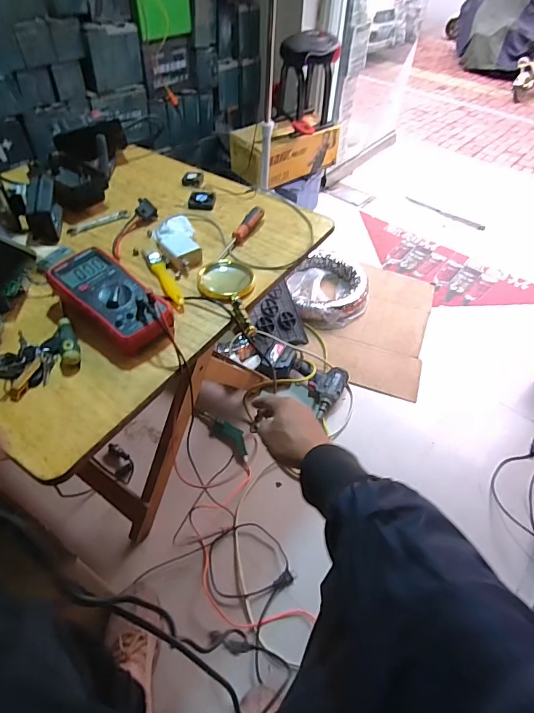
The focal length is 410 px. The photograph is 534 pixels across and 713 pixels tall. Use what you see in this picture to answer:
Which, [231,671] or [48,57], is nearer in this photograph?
[231,671]

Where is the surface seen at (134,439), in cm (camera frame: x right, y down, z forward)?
(-35.4, 22.2, 108.8)

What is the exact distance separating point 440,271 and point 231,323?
123.6cm

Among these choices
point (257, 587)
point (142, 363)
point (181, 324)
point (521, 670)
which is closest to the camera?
point (521, 670)

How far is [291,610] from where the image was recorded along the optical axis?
2.692 feet

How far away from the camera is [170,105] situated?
4.941 ft

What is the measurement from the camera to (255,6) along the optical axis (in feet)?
5.110

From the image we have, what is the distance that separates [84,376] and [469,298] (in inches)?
55.11

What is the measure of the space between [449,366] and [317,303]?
0.467m

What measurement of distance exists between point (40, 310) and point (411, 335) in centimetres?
110.2

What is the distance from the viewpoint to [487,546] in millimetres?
930

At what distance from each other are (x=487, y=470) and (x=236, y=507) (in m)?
0.649

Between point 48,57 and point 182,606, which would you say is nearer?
point 182,606

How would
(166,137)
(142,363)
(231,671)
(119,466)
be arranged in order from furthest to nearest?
(166,137) → (119,466) → (231,671) → (142,363)

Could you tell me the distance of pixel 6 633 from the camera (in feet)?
1.248

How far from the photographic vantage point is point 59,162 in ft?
2.778

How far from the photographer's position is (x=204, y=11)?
4.639ft

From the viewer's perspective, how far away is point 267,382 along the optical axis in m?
1.109

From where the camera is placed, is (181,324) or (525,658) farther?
(181,324)

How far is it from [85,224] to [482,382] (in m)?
1.193

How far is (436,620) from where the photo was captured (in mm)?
266

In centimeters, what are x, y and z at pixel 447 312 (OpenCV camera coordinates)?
(64.0, -15.6, 144.5)

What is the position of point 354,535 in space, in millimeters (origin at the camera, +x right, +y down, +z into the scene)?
(74, 151, 344)
